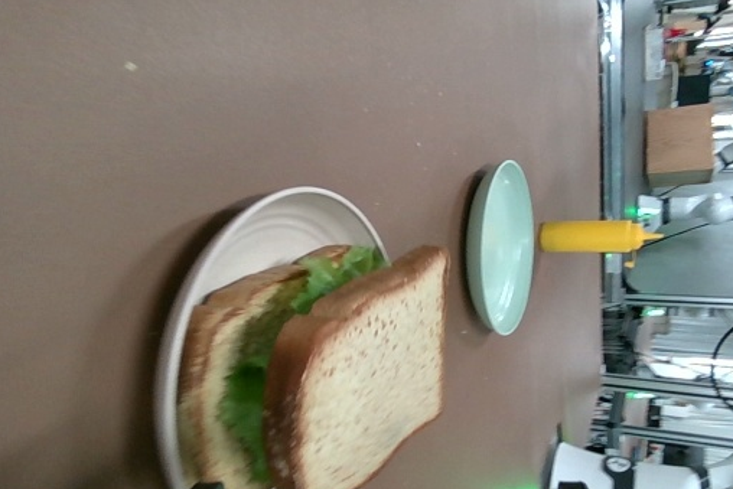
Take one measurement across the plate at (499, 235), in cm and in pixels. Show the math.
True span ≈ 19.4 cm
Edges: (500, 165), (500, 333)
Span in the image = 333 − 165 = 168 px
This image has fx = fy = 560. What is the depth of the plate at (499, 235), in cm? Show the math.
Depth = focal length × true span / span in the image = 560 × 19.4 / 168 = 64.7 cm
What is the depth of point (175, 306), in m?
0.236
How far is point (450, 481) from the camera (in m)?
0.580
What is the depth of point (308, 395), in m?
0.238
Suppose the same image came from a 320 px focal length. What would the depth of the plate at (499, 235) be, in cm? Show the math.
Depth = focal length × true span / span in the image = 320 × 19.4 / 168 = 37.0 cm
